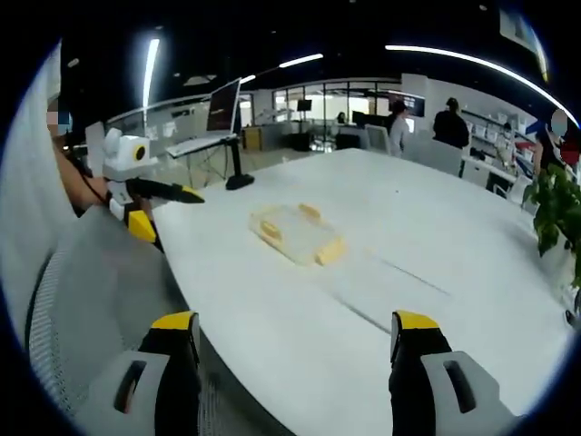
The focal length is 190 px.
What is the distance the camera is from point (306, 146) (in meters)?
4.717

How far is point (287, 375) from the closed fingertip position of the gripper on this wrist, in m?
0.099

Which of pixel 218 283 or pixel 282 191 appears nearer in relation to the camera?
pixel 218 283

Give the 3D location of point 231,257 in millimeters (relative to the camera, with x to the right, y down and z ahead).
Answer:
(-102, 58, 305)

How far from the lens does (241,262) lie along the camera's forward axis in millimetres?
295

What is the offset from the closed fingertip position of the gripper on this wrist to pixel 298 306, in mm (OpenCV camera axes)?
(-4, 48, 95)

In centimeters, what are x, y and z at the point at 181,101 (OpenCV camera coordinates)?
(-304.0, -332.3, 382.4)

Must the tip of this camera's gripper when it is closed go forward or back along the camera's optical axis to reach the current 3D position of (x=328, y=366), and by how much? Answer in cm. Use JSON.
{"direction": "forward", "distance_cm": 2.5}

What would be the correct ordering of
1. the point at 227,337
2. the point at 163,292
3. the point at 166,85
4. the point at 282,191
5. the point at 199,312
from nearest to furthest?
the point at 227,337 < the point at 199,312 < the point at 163,292 < the point at 282,191 < the point at 166,85

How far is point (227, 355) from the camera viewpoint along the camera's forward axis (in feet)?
0.537

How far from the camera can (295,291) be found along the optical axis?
0.804 feet

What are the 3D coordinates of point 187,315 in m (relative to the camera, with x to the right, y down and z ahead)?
(-0.060, 0.053, 0.089)

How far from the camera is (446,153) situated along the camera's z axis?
3.512 ft

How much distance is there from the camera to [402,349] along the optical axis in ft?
0.202

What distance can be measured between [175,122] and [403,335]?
581.5 centimetres

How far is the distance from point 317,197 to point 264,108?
5.827 m

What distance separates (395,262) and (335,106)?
559.0 centimetres

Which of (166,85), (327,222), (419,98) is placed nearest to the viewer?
(327,222)

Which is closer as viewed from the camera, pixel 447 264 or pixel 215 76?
pixel 447 264

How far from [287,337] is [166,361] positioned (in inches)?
6.28

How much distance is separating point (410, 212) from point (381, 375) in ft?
1.305

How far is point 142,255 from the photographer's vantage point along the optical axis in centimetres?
29.0

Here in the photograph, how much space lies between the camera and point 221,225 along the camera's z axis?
0.393m

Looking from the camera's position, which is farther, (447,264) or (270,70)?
(270,70)

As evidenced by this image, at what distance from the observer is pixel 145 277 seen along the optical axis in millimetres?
248

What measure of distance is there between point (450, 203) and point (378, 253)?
428 millimetres

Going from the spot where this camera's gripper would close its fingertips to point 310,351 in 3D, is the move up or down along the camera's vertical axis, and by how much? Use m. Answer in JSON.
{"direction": "down", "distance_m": 0.080}
